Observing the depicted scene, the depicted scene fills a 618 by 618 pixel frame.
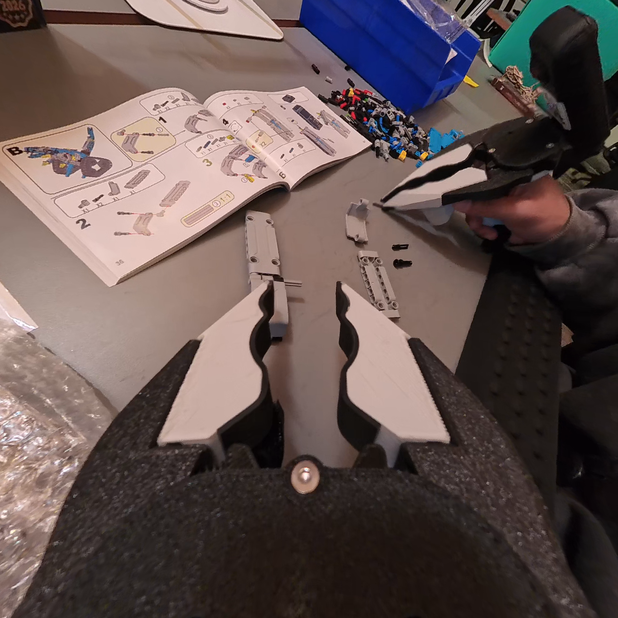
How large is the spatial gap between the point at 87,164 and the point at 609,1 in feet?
5.117

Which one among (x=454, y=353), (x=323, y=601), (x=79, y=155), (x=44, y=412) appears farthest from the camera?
(x=454, y=353)

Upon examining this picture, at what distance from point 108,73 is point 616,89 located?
353.1 cm

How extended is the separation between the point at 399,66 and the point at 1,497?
2.040 feet

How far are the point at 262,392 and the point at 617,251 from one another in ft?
1.337

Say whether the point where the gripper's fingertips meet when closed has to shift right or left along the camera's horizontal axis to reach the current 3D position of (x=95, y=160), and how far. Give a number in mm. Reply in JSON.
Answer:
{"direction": "left", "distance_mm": 157}

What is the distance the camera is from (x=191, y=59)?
0.302 metres

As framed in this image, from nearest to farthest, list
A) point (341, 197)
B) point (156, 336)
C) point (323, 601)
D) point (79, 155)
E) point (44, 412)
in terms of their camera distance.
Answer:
point (323, 601) < point (44, 412) < point (156, 336) < point (79, 155) < point (341, 197)

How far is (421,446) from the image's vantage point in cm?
6.1

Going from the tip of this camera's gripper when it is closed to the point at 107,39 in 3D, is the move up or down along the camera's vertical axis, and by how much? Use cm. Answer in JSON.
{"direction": "up", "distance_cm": 25.8}

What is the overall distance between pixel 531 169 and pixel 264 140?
0.833 feet

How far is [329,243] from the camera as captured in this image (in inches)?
9.98

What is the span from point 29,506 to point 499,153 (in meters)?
0.386

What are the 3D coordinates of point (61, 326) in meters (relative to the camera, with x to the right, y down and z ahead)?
(-0.138, 0.010, 0.145)

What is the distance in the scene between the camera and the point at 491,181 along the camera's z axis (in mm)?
248

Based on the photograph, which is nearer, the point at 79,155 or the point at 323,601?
the point at 323,601

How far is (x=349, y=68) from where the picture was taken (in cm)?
46.0

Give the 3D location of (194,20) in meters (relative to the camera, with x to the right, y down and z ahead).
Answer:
(-0.148, -0.372, 0.335)

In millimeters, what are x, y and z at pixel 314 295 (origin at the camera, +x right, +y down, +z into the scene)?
(5, -11, 219)

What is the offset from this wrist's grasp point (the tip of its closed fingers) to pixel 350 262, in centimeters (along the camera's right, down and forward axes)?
(4.1, -3.0, 9.9)

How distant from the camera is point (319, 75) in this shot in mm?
409

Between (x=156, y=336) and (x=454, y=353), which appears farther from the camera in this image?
(x=454, y=353)

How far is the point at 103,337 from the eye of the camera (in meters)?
0.150

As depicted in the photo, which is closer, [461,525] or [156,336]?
[461,525]

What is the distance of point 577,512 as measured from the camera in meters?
0.205

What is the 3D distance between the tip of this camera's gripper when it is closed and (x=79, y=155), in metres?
0.196

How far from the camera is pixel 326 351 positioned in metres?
0.200
